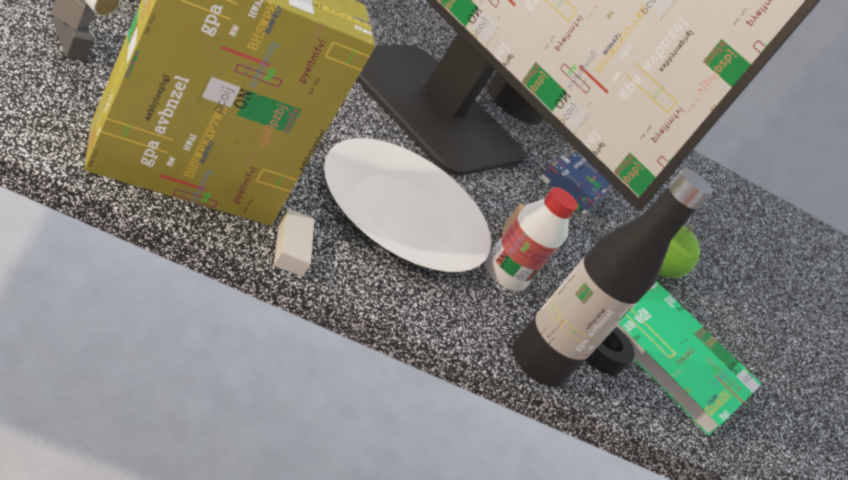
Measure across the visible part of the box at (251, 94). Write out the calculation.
Real span ~ 17.1 cm
Opposite edges: (119, 55), (332, 119)
Span in the image = sqrt((332 - 119)**2 + (119 - 55)**2) = 222 px
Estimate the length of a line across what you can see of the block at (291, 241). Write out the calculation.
Real span ~ 3.0 cm
Opposite edges: (277, 240), (311, 244)
Span in the image = sqrt((311 - 277)**2 + (244 - 240)**2) = 34 px
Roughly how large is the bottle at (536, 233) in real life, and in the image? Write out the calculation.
Real span ~ 11.2 cm
Opposite edges: (499, 282), (568, 193)
Span in the image = sqrt((568 - 499)**2 + (282 - 193)**2) = 113 px
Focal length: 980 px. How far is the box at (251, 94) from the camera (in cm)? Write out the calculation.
Distance = focal length * real span / span in the image = 980 * 17.1 / 222 = 75.5 cm
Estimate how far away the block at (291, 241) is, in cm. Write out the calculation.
Distance = focal length * real span / span in the image = 980 * 3.0 / 34 = 86.5 cm
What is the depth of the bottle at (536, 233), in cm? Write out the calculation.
Distance = focal length * real span / span in the image = 980 * 11.2 / 113 = 97.1 cm
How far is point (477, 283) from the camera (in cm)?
95.8
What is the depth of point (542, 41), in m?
1.069
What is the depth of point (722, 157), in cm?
367.6
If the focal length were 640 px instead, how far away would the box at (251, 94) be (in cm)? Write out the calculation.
Distance = focal length * real span / span in the image = 640 * 17.1 / 222 = 49.3 cm
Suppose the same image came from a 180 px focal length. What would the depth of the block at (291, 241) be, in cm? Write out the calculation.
Distance = focal length * real span / span in the image = 180 * 3.0 / 34 = 15.9 cm
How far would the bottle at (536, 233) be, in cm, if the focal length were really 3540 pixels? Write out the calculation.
Distance = focal length * real span / span in the image = 3540 * 11.2 / 113 = 350.9 cm
